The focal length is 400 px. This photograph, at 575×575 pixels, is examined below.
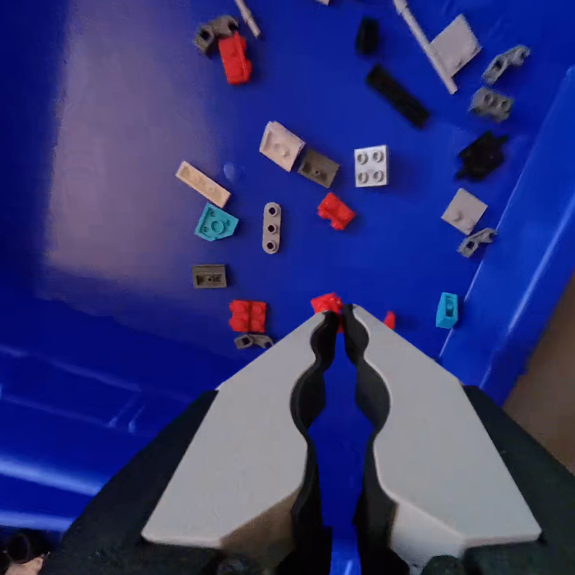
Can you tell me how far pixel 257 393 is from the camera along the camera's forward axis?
0.306ft

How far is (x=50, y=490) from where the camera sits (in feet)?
0.446

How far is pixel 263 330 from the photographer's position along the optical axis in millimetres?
213

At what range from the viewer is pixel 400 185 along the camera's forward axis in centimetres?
19.8

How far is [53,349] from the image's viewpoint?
187 millimetres

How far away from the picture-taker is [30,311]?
0.211 meters

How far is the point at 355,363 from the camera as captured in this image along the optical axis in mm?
122

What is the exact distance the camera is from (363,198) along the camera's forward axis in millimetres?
201

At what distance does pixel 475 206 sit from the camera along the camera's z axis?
0.192 meters
